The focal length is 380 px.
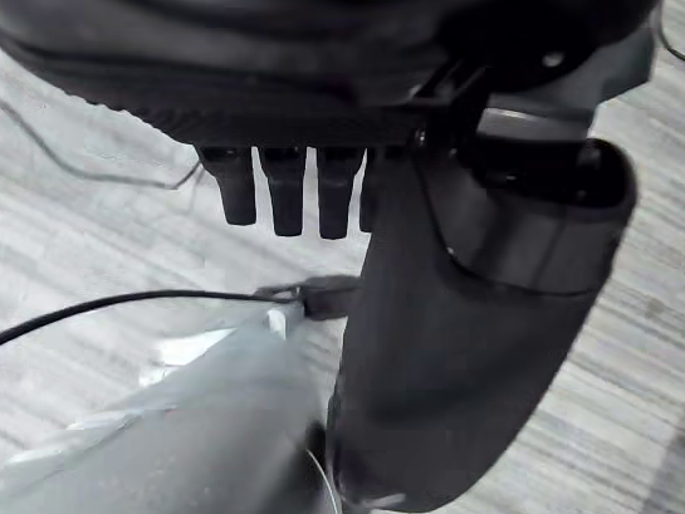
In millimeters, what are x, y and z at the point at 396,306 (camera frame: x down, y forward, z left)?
(9, 69, -10)

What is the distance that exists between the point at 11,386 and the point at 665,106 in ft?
3.983

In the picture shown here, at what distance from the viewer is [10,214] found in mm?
640

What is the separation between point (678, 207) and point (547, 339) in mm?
814

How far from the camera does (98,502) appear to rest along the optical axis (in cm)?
15.3

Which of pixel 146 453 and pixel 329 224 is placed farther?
pixel 146 453

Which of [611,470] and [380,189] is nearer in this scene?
[380,189]

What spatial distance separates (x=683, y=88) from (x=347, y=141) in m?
0.871

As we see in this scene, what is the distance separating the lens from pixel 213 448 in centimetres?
20.2

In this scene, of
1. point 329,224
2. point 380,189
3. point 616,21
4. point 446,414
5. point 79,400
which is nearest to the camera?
point 616,21

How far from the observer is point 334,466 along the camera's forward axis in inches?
4.29

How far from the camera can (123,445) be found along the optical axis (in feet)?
0.626

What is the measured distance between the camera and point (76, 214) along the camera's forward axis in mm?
643

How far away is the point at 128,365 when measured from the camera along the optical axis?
2.073 feet

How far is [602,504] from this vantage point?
629 millimetres

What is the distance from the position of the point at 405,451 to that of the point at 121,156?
2.355 feet

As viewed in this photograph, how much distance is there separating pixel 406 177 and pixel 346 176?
61 mm

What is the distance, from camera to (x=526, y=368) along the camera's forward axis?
6.7 centimetres

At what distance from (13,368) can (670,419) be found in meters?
1.121

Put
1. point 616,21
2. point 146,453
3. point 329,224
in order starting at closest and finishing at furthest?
point 616,21 < point 329,224 < point 146,453

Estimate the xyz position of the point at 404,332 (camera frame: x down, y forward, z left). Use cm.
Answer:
(1.4, 7.0, -1.1)

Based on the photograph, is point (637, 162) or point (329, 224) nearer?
point (329, 224)

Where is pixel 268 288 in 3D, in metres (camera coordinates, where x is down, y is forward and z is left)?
(0.054, 0.644, 0.129)
